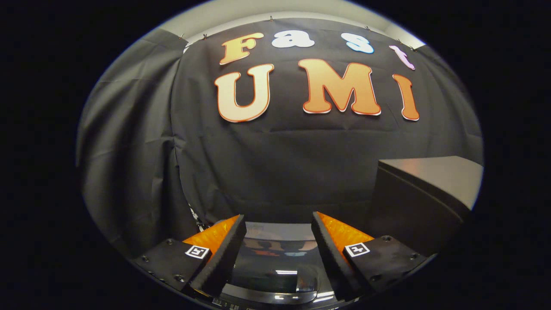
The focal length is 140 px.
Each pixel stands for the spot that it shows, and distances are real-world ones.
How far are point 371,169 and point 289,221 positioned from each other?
0.34m

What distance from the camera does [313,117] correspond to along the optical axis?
0.38 meters

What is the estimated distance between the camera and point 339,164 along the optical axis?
384 millimetres

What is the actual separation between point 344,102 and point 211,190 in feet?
1.90

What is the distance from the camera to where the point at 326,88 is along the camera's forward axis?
0.35 meters

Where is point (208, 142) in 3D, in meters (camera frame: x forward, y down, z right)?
(0.446, -0.060, -0.250)

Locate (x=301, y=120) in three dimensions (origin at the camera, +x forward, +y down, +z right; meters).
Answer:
(0.384, -0.122, 0.065)

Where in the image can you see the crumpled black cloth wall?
(129, 163)

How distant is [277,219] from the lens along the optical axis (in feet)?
1.45

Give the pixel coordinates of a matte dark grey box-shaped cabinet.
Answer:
[426, 189]

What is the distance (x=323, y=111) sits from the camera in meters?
0.37

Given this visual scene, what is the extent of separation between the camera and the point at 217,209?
0.49 m

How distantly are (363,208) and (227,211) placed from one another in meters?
0.51

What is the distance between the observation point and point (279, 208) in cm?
43.3

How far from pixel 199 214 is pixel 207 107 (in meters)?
0.54

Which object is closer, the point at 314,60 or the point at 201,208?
the point at 314,60

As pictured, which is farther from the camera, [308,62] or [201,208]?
[201,208]

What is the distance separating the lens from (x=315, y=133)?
38.3 centimetres
